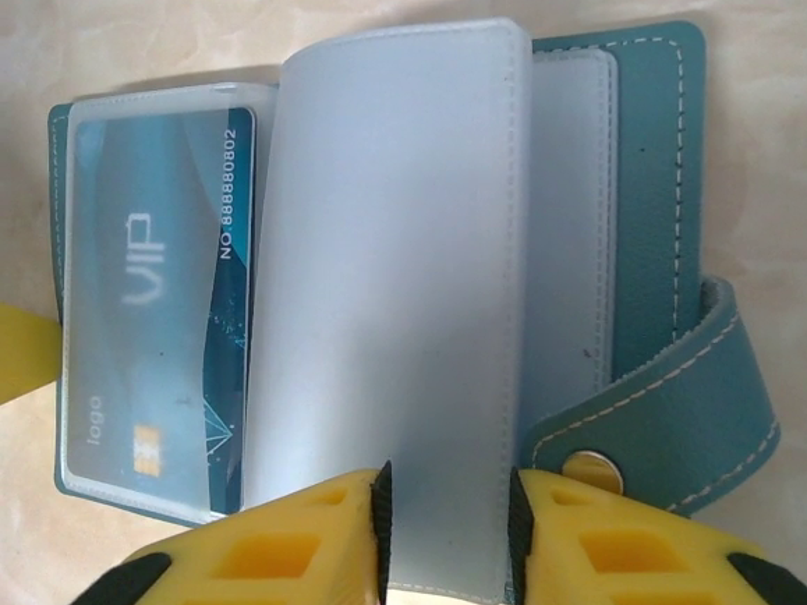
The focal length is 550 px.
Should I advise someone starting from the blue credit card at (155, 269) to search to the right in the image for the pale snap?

yes

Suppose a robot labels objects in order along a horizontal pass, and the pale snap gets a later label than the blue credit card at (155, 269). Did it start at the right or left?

left

